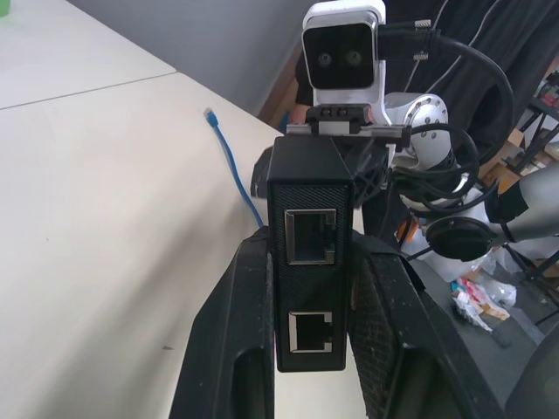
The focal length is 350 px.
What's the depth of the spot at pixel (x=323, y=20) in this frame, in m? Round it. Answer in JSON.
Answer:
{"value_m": 0.18}
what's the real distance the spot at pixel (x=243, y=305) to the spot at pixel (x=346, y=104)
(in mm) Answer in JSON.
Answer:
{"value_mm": 176}
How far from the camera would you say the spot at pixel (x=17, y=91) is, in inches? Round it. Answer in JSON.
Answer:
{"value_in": 13}
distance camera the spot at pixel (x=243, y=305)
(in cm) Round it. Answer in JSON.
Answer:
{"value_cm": 6}
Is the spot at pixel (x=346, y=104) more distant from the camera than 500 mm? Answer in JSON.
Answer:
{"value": false}
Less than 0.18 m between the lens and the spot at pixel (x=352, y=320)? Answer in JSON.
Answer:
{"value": true}
